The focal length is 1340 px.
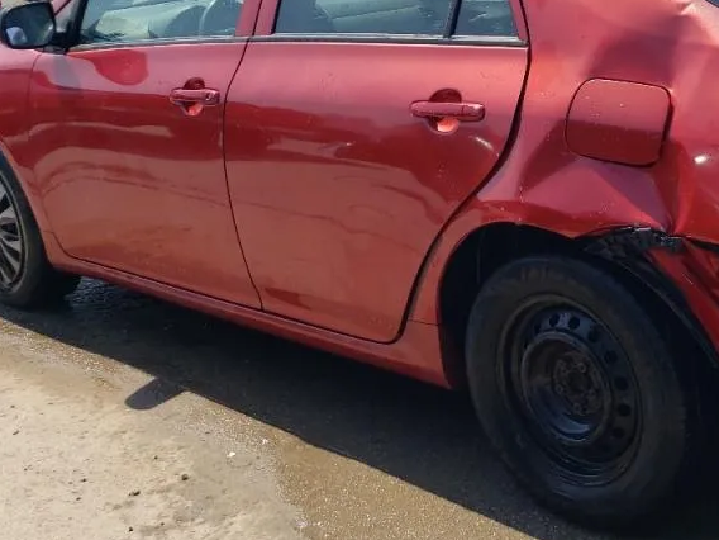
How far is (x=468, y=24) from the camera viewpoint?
11.3ft

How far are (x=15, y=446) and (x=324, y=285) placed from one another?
3.92 feet

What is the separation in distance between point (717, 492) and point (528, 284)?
825mm

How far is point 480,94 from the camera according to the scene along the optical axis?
3.31 m

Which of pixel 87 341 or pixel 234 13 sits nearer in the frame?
pixel 234 13

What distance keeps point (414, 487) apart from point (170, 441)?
0.88 metres

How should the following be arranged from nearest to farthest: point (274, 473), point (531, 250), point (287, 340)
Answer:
point (531, 250), point (274, 473), point (287, 340)

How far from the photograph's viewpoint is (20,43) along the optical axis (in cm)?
488

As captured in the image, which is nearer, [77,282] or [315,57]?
[315,57]

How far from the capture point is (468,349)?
350cm

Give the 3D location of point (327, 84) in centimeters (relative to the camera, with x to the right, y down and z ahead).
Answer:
(-9, -51, 374)

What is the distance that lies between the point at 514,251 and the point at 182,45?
4.83 ft

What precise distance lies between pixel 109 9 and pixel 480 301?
6.72 feet

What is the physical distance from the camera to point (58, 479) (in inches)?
163

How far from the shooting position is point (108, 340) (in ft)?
17.2

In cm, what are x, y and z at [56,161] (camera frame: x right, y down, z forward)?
(-106, -39, 492)

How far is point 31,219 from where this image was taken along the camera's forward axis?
17.3 feet

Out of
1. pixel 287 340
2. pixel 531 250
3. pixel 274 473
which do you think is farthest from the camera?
pixel 287 340

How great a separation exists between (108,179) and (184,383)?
0.74 m

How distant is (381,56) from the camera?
3644 mm

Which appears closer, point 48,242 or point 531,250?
point 531,250

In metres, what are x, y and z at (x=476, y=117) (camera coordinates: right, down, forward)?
(0.29, -0.38, 3.30)

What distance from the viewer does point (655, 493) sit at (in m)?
3.18
